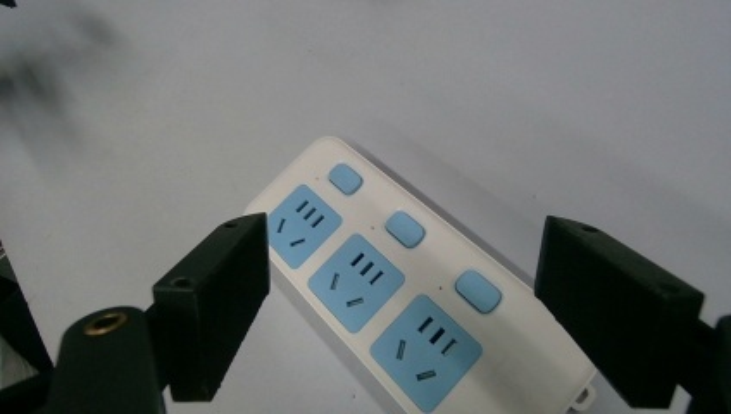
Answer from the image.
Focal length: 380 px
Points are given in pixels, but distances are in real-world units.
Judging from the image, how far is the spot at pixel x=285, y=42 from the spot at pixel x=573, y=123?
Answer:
20.9 cm
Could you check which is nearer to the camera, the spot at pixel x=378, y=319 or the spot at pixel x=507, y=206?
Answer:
The spot at pixel x=378, y=319
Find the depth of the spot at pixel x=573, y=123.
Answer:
20.4 cm
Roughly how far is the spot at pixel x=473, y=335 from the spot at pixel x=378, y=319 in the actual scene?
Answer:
3.9 cm
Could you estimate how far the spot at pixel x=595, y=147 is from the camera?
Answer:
19.5 cm
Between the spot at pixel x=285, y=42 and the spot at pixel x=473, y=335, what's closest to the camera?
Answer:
The spot at pixel x=473, y=335
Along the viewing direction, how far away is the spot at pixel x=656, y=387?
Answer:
6.6 cm
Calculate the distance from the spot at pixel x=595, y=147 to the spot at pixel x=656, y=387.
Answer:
16.0 cm
